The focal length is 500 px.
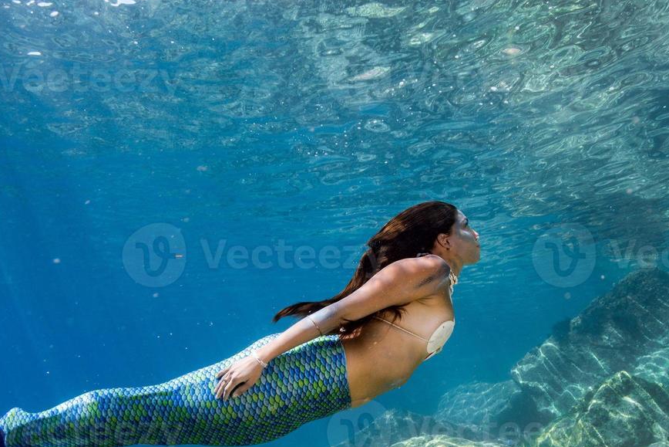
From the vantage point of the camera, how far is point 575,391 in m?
16.5

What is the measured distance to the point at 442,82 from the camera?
14.5 meters

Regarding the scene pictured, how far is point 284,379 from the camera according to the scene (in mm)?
3635

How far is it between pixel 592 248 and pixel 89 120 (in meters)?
30.5

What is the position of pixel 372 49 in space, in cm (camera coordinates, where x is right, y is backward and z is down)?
(111, -1356, -444)

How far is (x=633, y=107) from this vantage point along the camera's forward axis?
15.1m

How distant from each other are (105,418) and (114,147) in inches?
731

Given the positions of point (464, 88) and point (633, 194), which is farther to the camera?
point (633, 194)

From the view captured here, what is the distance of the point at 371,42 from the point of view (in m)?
13.3

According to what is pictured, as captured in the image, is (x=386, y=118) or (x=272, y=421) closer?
(x=272, y=421)

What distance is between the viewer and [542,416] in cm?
1664

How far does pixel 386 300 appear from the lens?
134 inches

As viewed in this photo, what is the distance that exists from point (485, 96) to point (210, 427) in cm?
1358

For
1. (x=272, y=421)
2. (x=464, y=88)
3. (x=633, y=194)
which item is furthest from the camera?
(x=633, y=194)

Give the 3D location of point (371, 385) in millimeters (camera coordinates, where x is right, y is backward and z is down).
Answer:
(298, -3780, 1265)

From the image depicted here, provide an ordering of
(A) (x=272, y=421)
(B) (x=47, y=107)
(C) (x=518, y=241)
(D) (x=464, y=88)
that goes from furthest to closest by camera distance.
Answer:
(C) (x=518, y=241) → (B) (x=47, y=107) → (D) (x=464, y=88) → (A) (x=272, y=421)

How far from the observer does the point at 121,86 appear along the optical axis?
16.4 m

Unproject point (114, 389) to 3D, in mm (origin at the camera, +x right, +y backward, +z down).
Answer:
(-1690, -4120, 1322)

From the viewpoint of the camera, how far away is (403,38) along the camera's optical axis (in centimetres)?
1304

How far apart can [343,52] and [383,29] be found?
1.39 meters

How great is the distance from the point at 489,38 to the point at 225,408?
39.0 ft

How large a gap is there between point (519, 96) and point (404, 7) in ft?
16.2

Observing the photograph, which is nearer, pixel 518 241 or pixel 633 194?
pixel 633 194
